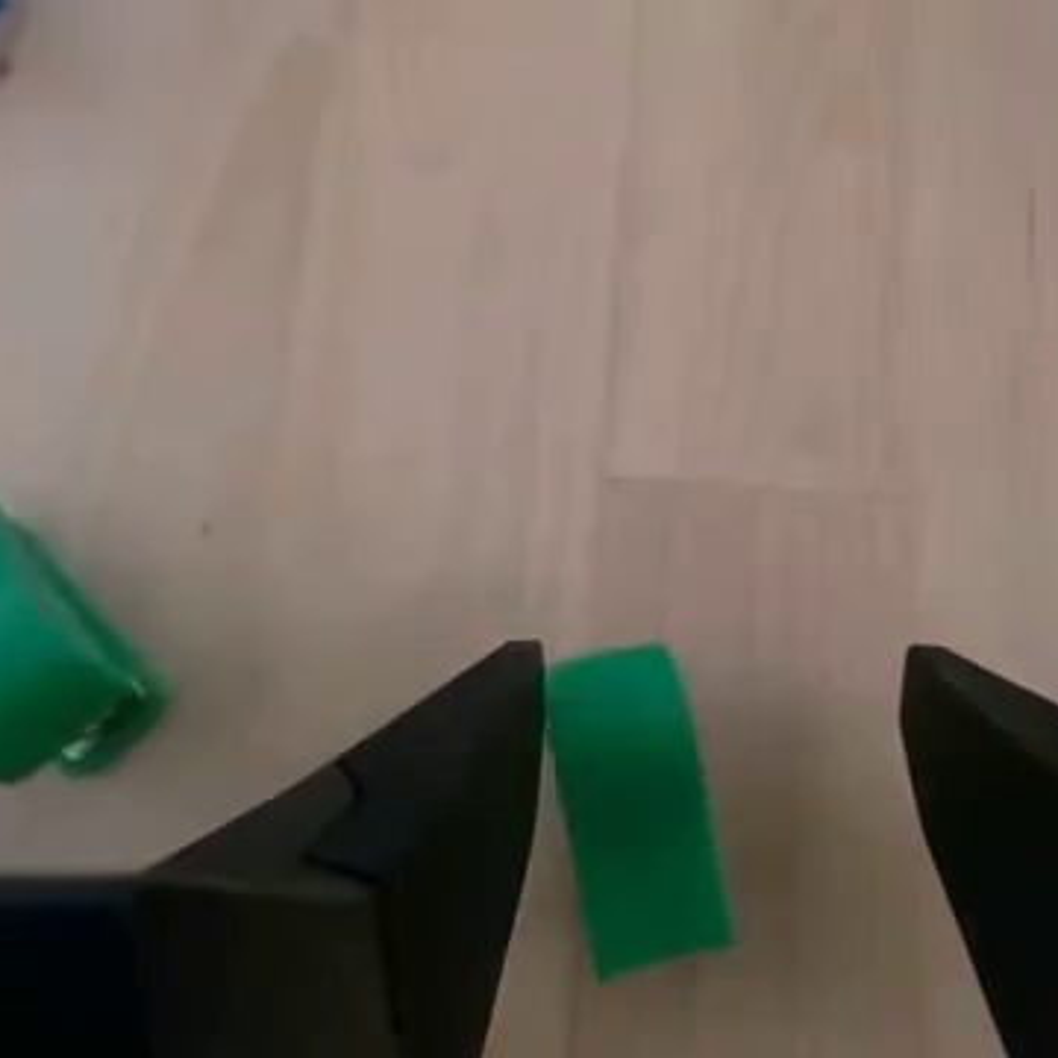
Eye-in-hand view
How long is the green stapler from one end to the other, in m? Digits only.
Answer: 0.037
Any idea how wide the green stapler is, in m? Digits only.
Answer: 0.017
